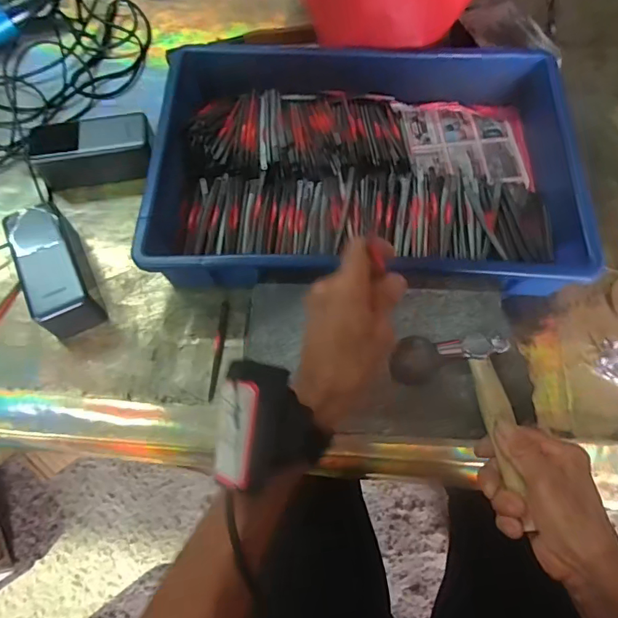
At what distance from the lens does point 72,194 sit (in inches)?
20.72

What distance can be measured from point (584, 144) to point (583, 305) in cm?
21.3

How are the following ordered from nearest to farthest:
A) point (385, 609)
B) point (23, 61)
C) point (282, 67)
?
point (385, 609)
point (282, 67)
point (23, 61)

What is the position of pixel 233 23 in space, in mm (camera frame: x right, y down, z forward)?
(-102, -388, 628)

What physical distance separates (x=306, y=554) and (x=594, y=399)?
12.65 inches

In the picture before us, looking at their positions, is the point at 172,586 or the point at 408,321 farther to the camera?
the point at 408,321

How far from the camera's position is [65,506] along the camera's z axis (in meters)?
0.883

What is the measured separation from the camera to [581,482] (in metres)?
0.294

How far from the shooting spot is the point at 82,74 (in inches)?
23.09

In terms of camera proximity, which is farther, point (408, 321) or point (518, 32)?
point (518, 32)

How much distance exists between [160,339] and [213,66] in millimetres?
319

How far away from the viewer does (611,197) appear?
1.719 feet

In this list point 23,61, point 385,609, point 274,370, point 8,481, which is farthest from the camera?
point 8,481

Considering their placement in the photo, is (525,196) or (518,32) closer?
(525,196)

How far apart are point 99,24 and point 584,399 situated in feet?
2.446

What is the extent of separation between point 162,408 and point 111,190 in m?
0.266

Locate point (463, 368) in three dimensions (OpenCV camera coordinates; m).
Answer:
(0.131, 0.050, 0.385)

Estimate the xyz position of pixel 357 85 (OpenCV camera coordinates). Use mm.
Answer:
(58, -266, 550)

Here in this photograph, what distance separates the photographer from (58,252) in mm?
447

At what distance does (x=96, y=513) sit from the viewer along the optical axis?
0.879m

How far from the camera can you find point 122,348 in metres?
0.458

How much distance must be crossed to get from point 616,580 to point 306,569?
0.281 metres

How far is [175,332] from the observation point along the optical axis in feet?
1.528
